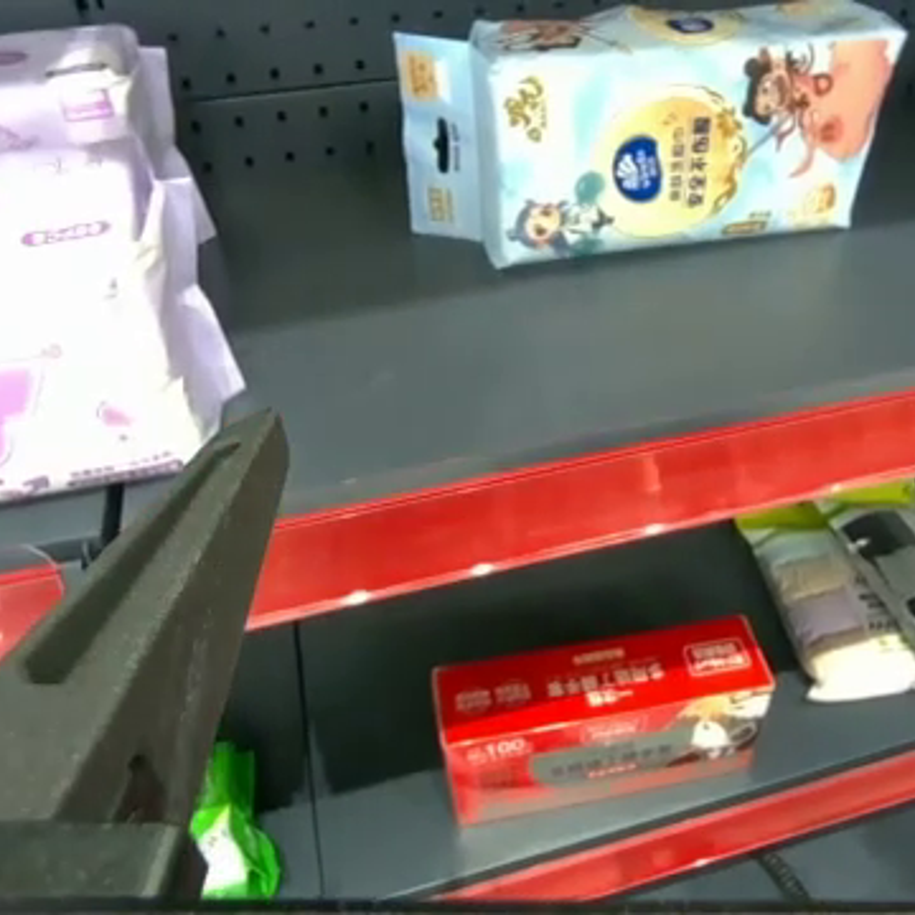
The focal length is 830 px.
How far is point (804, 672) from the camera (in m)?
0.718
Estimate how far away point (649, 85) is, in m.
0.386
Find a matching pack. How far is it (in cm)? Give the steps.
Location: (651, 128)
Edge pixels: (404, 152), (877, 106)
Apparent span = sqrt((877 - 404)^2 + (152 - 106)^2) = 475 px
True span ≈ 24.5 cm
Depth = focal length * true span / apparent span = 830 * 24.5 / 475 = 42.8 cm
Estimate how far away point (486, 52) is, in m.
0.377
